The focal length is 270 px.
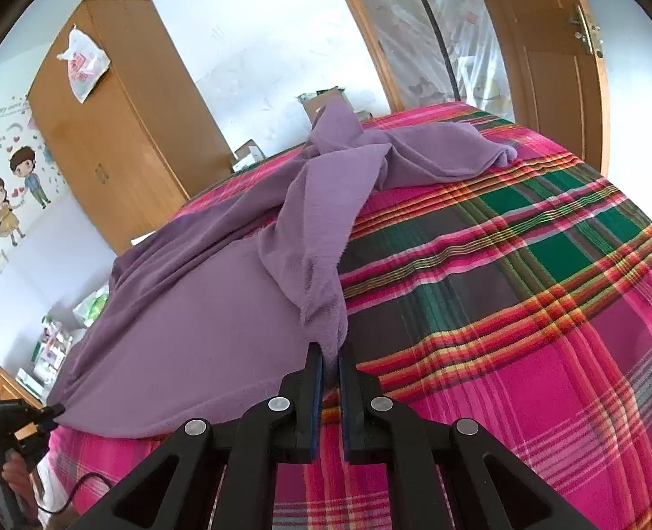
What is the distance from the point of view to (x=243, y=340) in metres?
0.17

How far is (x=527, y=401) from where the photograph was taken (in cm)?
8.5

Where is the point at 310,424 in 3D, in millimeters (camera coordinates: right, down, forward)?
(-5, 47, 71)

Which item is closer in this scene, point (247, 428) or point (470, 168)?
point (247, 428)

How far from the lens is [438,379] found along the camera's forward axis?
11.4 centimetres

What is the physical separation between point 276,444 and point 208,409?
0.10 m

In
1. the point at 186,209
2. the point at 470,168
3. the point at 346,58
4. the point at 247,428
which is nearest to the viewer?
the point at 247,428

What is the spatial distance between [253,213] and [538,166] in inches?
12.24

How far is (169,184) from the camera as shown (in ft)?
3.44

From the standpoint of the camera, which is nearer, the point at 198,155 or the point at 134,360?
the point at 134,360

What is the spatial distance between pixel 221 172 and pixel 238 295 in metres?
1.38

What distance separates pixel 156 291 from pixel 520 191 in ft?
1.22

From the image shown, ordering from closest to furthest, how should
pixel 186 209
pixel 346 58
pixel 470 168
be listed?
pixel 470 168 → pixel 186 209 → pixel 346 58

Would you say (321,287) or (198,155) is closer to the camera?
(321,287)

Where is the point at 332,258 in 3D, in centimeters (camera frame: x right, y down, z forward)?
(0.3, -0.4, 14.4)

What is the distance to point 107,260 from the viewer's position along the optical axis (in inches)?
52.69

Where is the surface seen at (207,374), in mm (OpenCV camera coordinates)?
(-80, 72, 160)

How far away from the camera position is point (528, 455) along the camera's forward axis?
0.221 feet

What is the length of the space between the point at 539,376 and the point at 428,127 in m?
0.28

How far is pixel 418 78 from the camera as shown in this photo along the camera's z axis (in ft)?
4.29

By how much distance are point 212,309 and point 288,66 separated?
4.688 feet

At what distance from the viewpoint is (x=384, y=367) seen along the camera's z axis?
0.430 feet

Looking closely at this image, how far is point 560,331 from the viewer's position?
0.10 m
